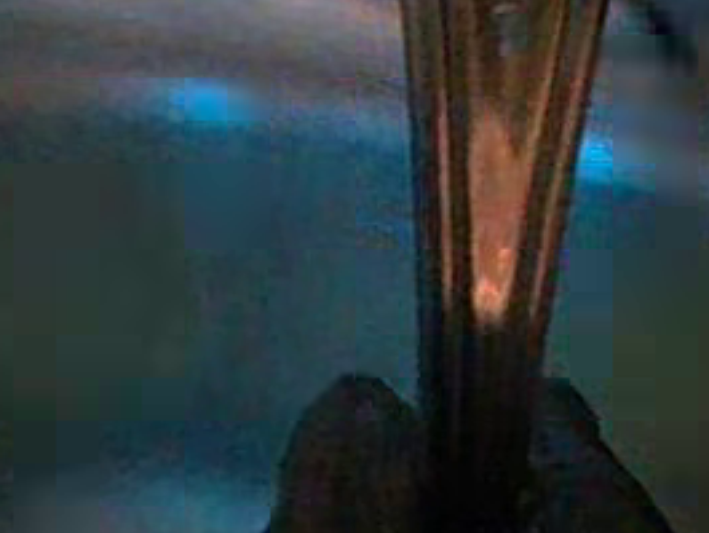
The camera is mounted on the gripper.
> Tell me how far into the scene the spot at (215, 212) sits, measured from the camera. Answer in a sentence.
The depth is 33.1 centimetres.
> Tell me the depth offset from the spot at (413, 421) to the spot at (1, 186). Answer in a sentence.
The spot at (1, 186) is farther by 23.6 centimetres.
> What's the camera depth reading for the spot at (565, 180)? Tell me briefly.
8.0 centimetres or so.
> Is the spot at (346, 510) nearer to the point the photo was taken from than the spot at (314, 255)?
Yep.
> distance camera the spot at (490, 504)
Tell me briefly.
About 7.9 centimetres.
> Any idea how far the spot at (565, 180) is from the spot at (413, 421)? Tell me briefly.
Roughly 2.2 centimetres.
